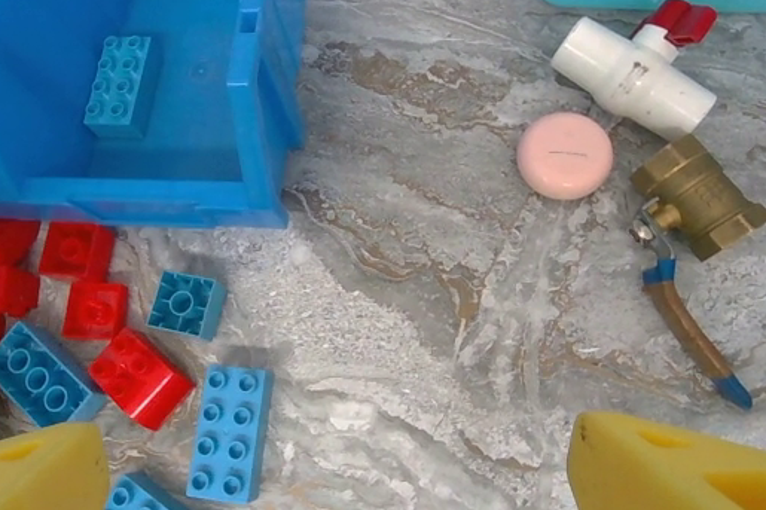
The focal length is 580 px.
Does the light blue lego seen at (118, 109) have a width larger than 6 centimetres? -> no
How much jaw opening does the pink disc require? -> 4.7 centimetres, roughly.
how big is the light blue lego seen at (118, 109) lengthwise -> Around 6.8 centimetres long.
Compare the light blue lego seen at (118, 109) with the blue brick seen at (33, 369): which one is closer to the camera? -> It looks like the blue brick is nearer.
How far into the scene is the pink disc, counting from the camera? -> The depth is 30.8 centimetres.
